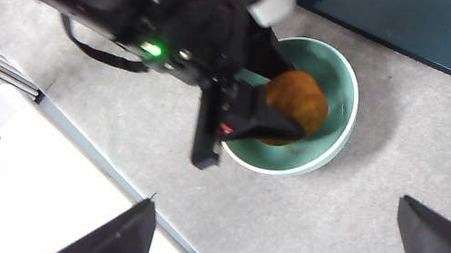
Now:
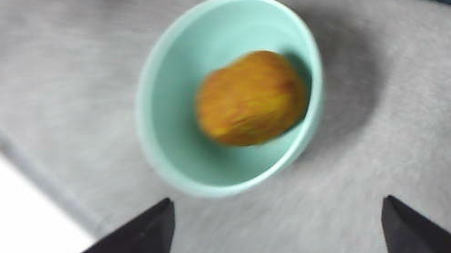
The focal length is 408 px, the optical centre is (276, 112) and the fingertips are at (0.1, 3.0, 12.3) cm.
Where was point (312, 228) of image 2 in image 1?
[326, 222]
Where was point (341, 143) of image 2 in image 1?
[358, 162]
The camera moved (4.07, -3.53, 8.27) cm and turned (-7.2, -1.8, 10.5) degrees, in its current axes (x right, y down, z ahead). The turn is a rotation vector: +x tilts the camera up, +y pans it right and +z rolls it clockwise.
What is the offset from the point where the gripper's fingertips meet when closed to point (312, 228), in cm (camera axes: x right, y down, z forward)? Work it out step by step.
Same point in image 1: (326, 222)
Lens distortion: small
With the camera's turn undone = (326, 222) rotated by (7.2, 1.8, -10.5) degrees = (352, 157)
Parallax in y = 157 − 228 = -71 px
Pixels from centre = 157 − 112 = 45 px
Depth = (focal length × move down − pixels from centre × move ahead) ÷ parallax = (408 × (-3.53) − 45 × 8.27) ÷ (-71) = (-1440.24 − 372.15) ÷ (-71) = -1812.39 ÷ (-71) = 25.5 cm
Right of the camera = (x − centre x) × depth ÷ focal length = (312 − 276) × 25.5 ÷ 408 = 2.2 cm
Down from the camera = (y − centre y) × depth ÷ focal length = (228 − 112) × 25.5 ÷ 408 = 7.2 cm
Offset = (right, down, depth) − fingertips = (2.2, 7.2, 25.5) − (0.1, 3.0, 12.3) = (2.1, 4.2, 13.2) cm
Between the fingers? no
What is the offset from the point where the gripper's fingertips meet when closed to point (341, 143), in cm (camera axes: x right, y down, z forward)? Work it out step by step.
Same point in image 1: (358, 162)
Lens distortion: small
With the camera's turn undone = (358, 162) rotated by (7.2, 1.8, -10.5) degrees = (374, 94)
Parallax in y = 94 − 143 = -49 px
Pixels from centre = 94 − 112 = -18 px
Depth = (focal length × move down − pixels from centre × move ahead) ÷ parallax = (408 × (-3.53) − (-18) × 8.27) ÷ (-49) = (-1440.24 − (-148.86)) ÷ (-49) = -1291.38 ÷ (-49) = 26.4 cm
Right of the camera = (x − centre x) × depth ÷ focal length = (341 − 276) × 26.4 ÷ 408 = 4.2 cm
Down from the camera = (y − centre y) × depth ÷ focal length = (143 − 112) × 26.4 ÷ 408 = 2.0 cm
Offset = (right, down, depth) − fingertips = (4.2, 2.0, 26.4) − (0.1, 3.0, 12.3) = (4.1, -1.0, 14.1) cm
Between the fingers? no
